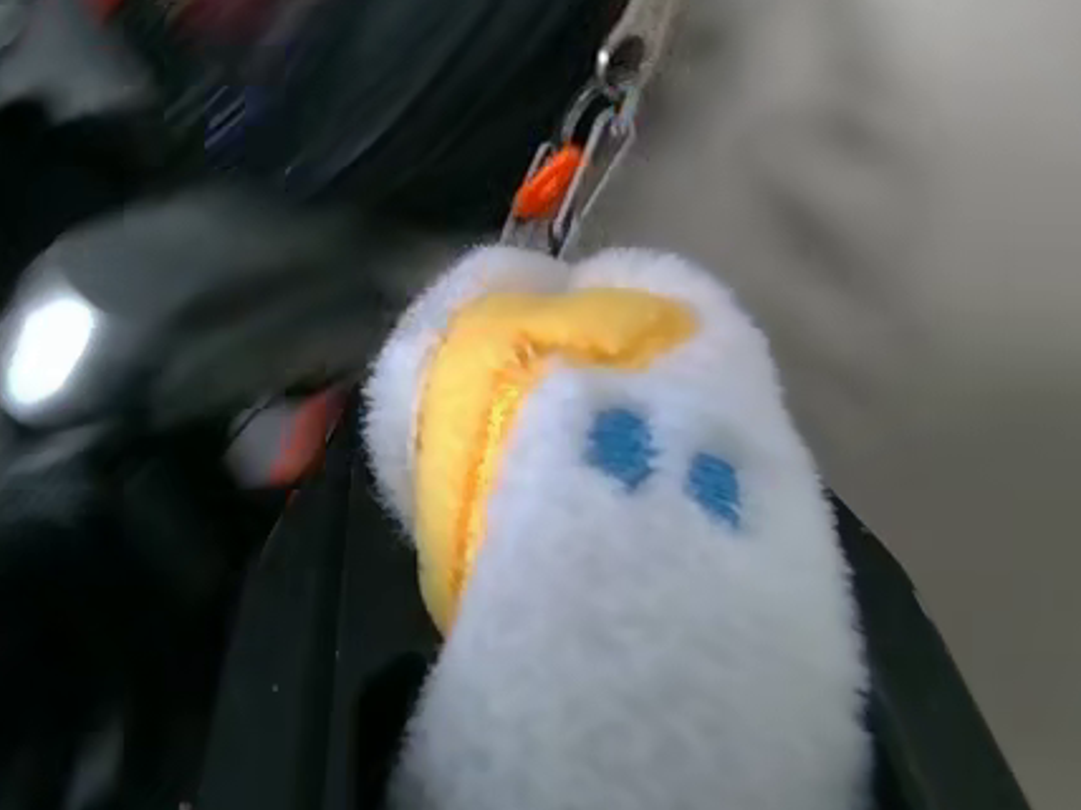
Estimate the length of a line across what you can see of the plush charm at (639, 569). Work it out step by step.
Actual size: about 2.8 cm
Opposite edges: (420, 577), (844, 562)
Apparent size = sqrt((844 - 420)^2 + (577 - 562)^2) = 424 px
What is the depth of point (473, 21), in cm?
15.8
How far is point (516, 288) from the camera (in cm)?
7.8
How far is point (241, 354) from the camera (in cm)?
11.1
